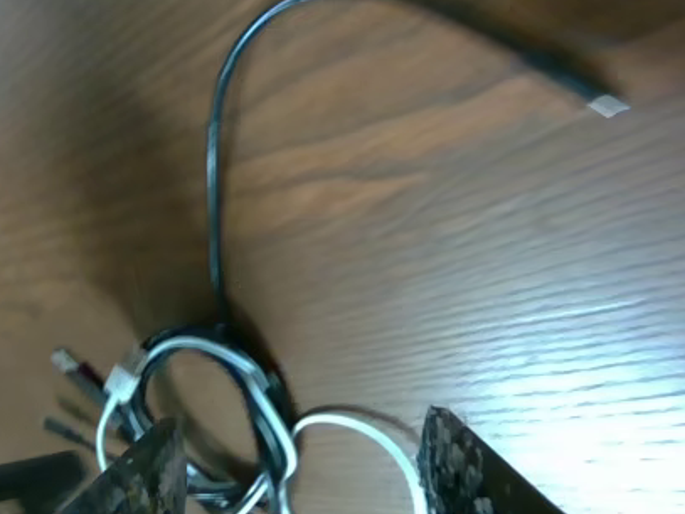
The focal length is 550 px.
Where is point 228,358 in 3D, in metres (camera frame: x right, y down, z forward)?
(-0.053, 0.047, 0.248)

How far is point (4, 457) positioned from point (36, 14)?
0.344 metres

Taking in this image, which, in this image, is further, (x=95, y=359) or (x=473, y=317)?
(x=95, y=359)

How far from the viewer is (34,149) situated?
0.978 feet

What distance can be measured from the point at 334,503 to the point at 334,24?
20.6 centimetres

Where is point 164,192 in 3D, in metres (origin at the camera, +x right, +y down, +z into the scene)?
(-0.086, -0.031, 0.257)

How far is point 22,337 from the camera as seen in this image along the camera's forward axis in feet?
1.162

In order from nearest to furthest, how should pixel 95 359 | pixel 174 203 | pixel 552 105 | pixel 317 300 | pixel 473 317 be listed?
pixel 552 105
pixel 473 317
pixel 317 300
pixel 174 203
pixel 95 359

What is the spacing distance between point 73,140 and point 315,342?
0.561ft

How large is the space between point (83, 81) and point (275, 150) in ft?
0.397

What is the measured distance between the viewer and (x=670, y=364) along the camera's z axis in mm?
174

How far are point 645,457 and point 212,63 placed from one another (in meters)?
0.215

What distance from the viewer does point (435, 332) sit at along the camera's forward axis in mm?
208

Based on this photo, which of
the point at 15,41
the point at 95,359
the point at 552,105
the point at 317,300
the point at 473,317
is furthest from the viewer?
the point at 95,359

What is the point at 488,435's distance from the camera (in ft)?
0.680

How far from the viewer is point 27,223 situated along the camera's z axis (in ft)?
1.044

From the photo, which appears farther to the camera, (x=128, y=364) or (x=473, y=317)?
(x=128, y=364)

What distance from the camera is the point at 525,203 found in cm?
18.2

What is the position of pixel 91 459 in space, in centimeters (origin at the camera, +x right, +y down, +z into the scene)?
(-16.8, 13.6, 34.7)

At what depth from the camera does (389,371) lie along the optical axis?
221mm

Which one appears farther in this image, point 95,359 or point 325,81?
point 95,359

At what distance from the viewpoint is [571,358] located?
0.614 ft

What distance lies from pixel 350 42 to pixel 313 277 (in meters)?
0.091
